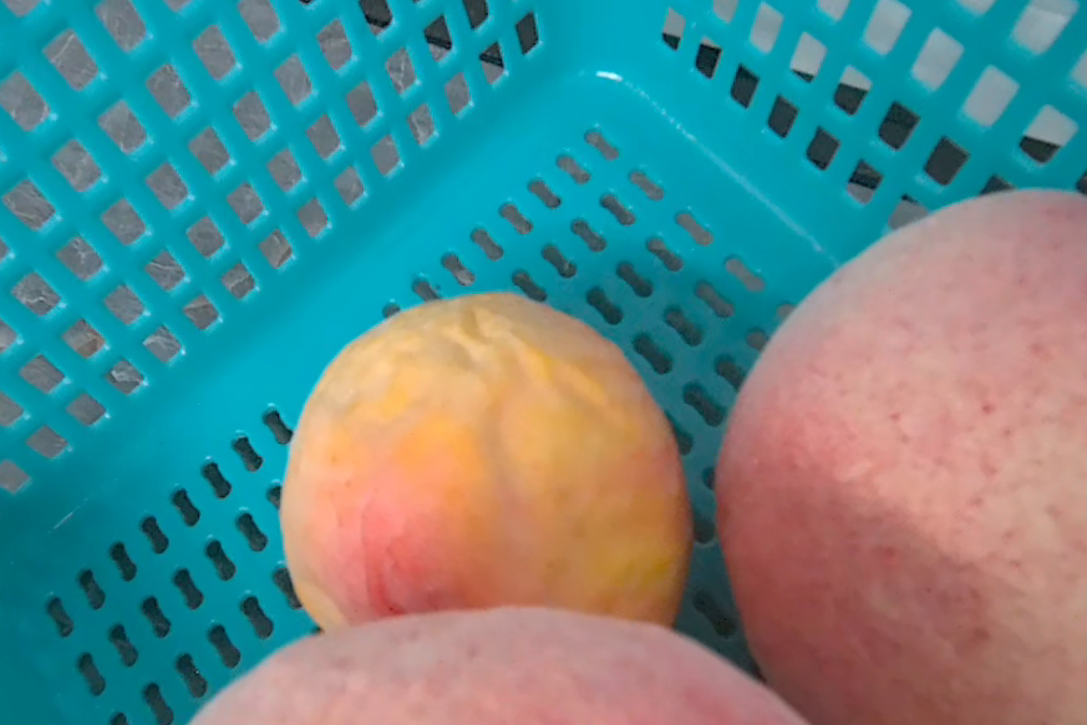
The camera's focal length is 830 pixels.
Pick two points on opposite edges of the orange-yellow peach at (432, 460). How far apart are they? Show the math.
Real span ~ 6.4 cm
Edge pixels: (289, 463), (679, 457)
Apparent span = sqrt((679 - 289)**2 + (463 - 457)**2) = 390 px
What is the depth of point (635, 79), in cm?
20.7
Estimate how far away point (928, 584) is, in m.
0.103
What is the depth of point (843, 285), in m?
0.123
